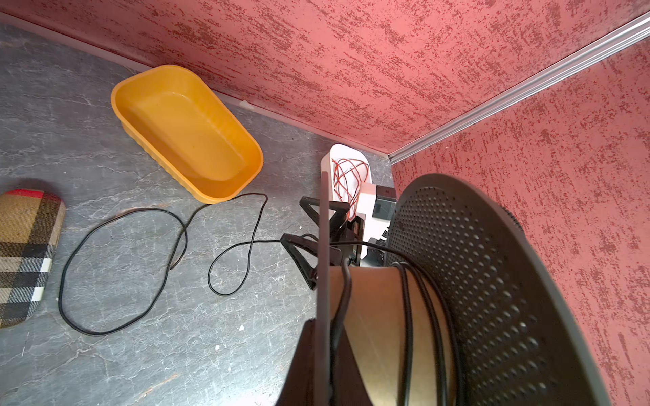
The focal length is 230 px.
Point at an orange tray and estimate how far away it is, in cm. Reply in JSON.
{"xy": [172, 114], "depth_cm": 46.3}
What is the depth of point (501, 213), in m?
0.082
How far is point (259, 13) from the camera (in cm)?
39.9
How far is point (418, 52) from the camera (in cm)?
50.4
